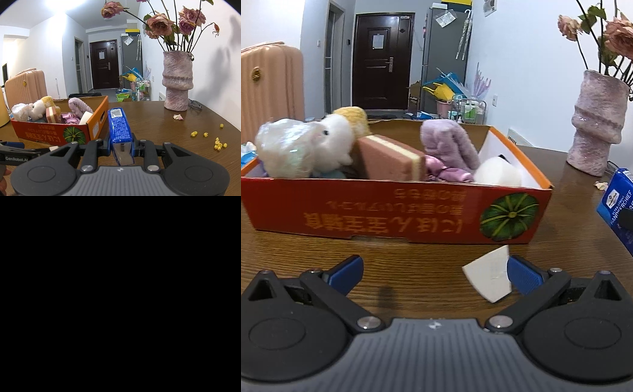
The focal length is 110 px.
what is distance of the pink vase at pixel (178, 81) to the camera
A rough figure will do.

37cm

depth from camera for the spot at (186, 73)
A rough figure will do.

35cm

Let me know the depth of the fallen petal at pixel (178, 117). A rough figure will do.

35cm

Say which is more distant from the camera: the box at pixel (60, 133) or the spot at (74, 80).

the spot at (74, 80)

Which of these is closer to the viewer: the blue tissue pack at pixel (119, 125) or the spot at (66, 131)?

the blue tissue pack at pixel (119, 125)

